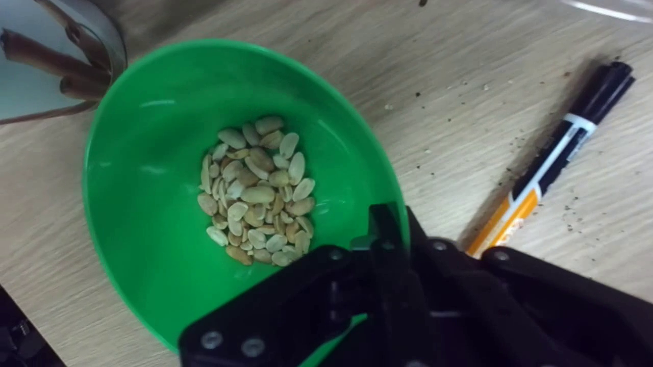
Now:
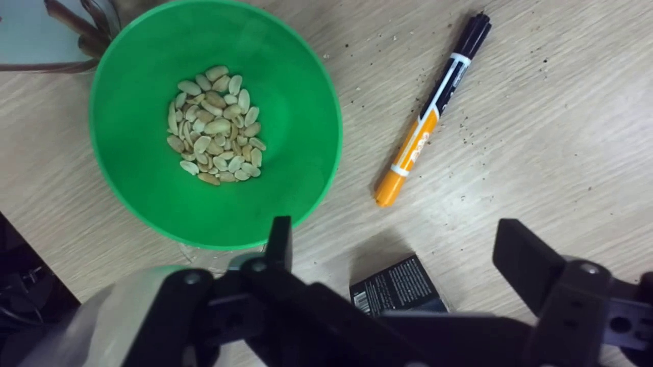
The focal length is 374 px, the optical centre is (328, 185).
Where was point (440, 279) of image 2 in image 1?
out of view
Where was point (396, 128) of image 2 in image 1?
[474, 204]
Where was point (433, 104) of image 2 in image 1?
[535, 182]
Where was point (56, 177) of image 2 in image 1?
[46, 231]
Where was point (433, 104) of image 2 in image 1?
[534, 181]
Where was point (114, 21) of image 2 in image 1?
[117, 52]
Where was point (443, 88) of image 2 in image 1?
[551, 162]
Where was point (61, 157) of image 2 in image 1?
[53, 208]
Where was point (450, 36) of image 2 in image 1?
[566, 89]
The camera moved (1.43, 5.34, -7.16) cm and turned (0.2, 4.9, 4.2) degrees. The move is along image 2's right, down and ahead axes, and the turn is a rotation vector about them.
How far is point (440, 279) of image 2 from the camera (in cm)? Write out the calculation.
Same point in image 1: out of view, so can't triangulate
Depth ≈ 34.5 cm
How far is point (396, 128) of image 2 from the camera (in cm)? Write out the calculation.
Same point in image 1: (474, 204)
Lens distortion: small
With the camera's turn undone = (474, 204) rotated by (-0.2, -4.9, -4.2) degrees = (439, 195)
Shift in y = 195 − 128 = 67 px
Pixels from centre = 195 − 185 = 10 px
Depth = (focal length × move down − pixels from centre × move ahead) / shift = (374 × 5.34 − 10 × (-7.16)) / 67 = (1997.16 − (-71.6)) / 67 = 2068.76 / 67 = 30.9 cm
